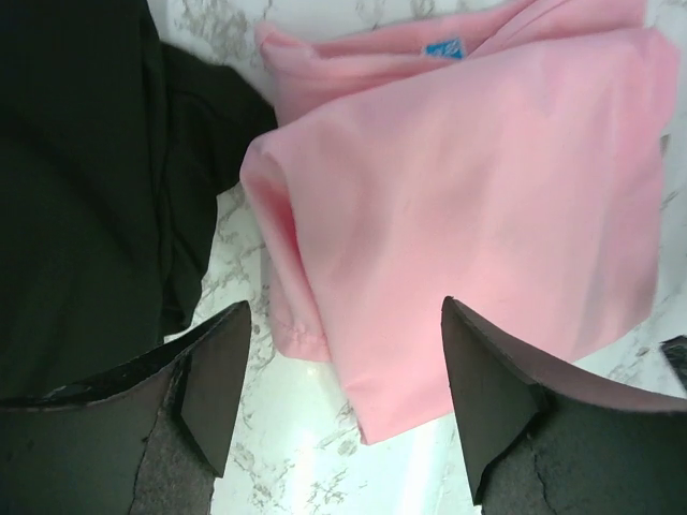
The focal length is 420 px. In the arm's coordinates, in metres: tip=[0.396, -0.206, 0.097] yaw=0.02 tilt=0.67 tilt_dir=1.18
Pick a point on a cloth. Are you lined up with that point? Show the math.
Cloth: pixel (492, 177)
Where the gripper would land, going straight down: (318, 278)
Gap right in the picture ≈ 0.083 m
Gap up in the picture ≈ 0.042 m
Picture right, in the arm's axes = (cos(yaw), sin(yaw)) = (cos(0.02), sin(0.02)) = (1.000, 0.020)
Picture up, in the arm's axes = (-sin(yaw), cos(yaw)) = (-0.020, 1.000)
Move = gap right × picture right + gap up × picture up = 0.083 × (1.000, 0.020) + 0.042 × (-0.020, 1.000) = (0.082, 0.044) m
Target = tip + move = (0.396, -0.206) + (0.082, 0.044) = (0.478, -0.162) m
Distance to move = √(0.082² + 0.044²) = 0.093 m
Lined up (within 0.02 m)? 0.093 ≥ 0.02, so no
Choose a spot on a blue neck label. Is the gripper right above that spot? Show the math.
Blue neck label: pixel (452, 48)
Where the gripper would land, going straight down: (318, 278)
Gap right in the picture ≈ 0.078 m
Gap up in the picture ≈ 0.103 m
Picture right, in the arm's axes = (cos(yaw), sin(yaw)) = (cos(0.02), sin(0.02)) = (1.000, 0.020)
Picture up, in the arm's axes = (-sin(yaw), cos(yaw)) = (-0.020, 1.000)
Move = gap right × picture right + gap up × picture up = 0.078 × (1.000, 0.020) + 0.103 × (-0.020, 1.000) = (0.076, 0.105) m
Target = tip + move = (0.396, -0.206) + (0.076, 0.105) = (0.472, -0.101) m
Distance to move = √(0.076² + 0.105²) = 0.130 m
Lined up (within 0.02 m)? 0.130 ≥ 0.02, so no
